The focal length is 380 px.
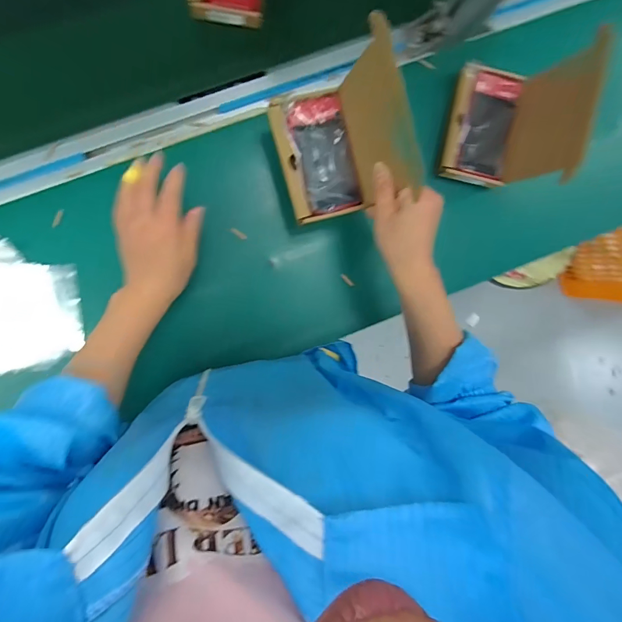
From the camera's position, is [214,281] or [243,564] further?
[214,281]

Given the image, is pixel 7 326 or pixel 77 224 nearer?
pixel 77 224

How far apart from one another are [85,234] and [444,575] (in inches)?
19.08

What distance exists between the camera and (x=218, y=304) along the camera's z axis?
478 mm

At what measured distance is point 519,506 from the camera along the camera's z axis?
194 mm

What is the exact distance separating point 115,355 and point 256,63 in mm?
468

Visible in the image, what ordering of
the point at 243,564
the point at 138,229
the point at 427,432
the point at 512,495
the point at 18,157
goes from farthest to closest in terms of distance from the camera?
the point at 18,157
the point at 138,229
the point at 427,432
the point at 512,495
the point at 243,564

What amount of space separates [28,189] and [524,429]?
0.57 meters

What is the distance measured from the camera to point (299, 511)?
0.597 feet

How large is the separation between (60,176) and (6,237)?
96 millimetres

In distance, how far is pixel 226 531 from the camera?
0.19 m

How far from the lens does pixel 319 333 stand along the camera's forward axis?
19.94 inches

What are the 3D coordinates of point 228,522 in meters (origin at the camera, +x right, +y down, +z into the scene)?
(-0.043, 0.109, 0.196)

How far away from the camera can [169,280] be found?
0.39 metres

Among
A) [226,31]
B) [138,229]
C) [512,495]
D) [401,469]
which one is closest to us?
[512,495]

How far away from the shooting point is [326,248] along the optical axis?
49.8 centimetres

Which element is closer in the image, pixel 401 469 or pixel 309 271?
pixel 401 469

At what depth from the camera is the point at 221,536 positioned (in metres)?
0.19

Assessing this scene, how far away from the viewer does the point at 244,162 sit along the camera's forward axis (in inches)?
18.63

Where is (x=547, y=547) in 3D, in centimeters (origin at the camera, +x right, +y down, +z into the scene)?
(10.6, 10.7, 17.8)

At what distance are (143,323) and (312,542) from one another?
0.28m

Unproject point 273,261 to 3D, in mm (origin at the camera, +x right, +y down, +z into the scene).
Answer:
(-49, -64, 492)

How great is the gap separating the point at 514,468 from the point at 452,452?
3.1 cm
